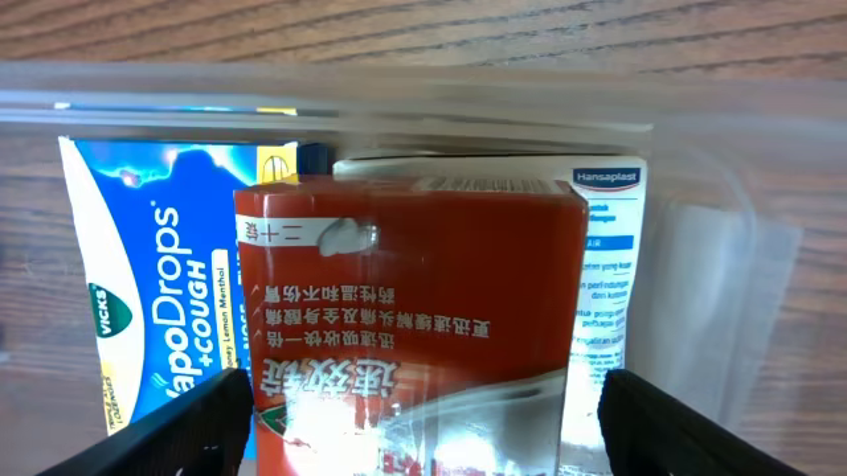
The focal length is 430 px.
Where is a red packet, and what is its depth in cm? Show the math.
Pixel: (410, 275)
Edges: (249, 326), (572, 326)
Apparent span = 572 - 249 = 323 px
True span ≈ 6.2 cm
Depth = focal length × true span / apparent span = 430 × 6.2 / 323 = 8.3 cm
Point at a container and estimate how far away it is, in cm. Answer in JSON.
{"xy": [736, 329], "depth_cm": 15.1}
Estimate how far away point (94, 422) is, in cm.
20.2
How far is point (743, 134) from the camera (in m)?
0.14
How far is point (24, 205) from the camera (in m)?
0.18
